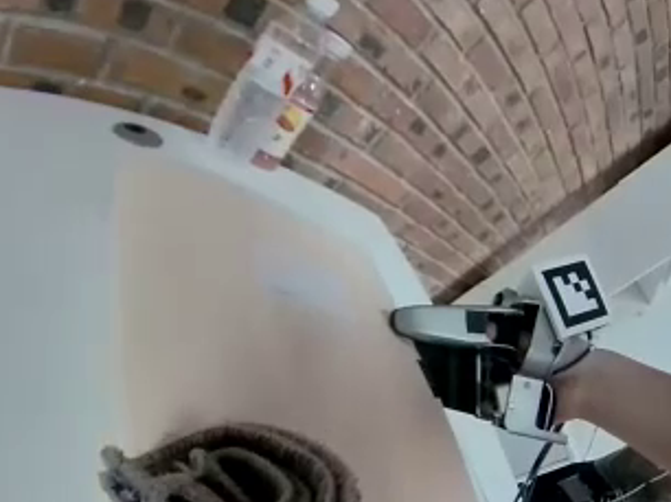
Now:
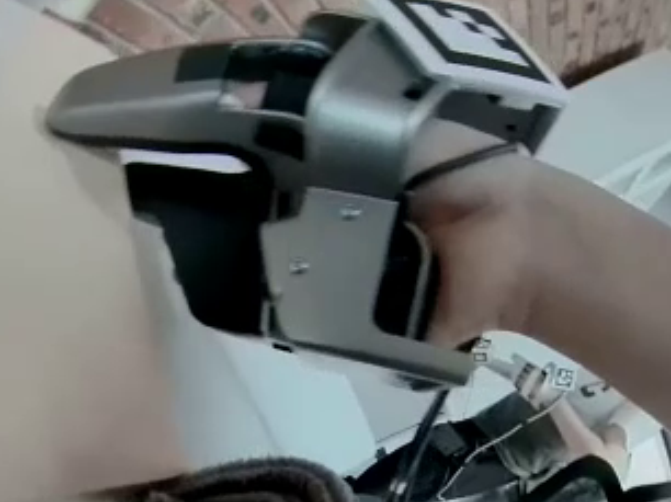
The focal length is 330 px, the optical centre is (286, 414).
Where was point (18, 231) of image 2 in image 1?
[440, 475]
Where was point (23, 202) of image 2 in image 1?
[436, 459]
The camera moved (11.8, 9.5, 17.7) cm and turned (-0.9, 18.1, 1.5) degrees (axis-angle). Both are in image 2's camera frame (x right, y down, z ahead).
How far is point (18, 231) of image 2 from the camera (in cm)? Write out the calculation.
In image 1: (440, 475)
Lens distortion: too large to triangulate
Depth by eye ≈ 9.4 cm
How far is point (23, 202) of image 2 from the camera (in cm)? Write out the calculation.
In image 1: (436, 459)
Lens distortion: too large to triangulate
Depth by eye ≈ 9.6 cm
